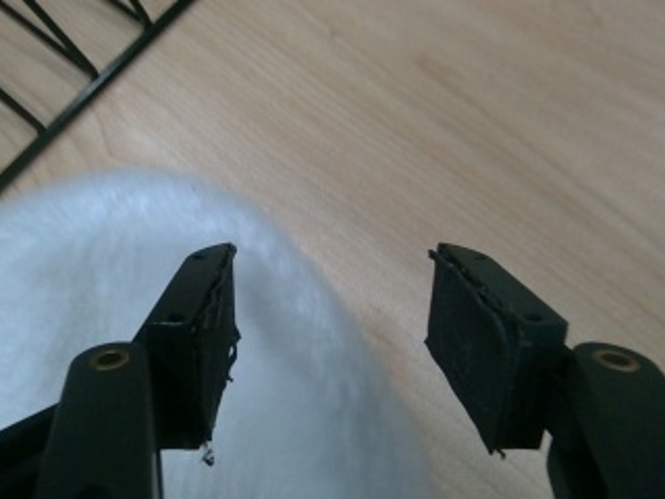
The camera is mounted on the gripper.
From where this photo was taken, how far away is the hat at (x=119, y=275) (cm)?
16.0 cm
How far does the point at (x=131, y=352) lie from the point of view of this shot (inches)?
2.6 in
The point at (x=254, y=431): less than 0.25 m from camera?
Yes
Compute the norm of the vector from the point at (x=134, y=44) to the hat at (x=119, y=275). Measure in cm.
9.8 cm
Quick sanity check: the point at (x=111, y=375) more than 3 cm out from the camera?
Yes
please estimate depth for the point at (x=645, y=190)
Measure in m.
0.171 m
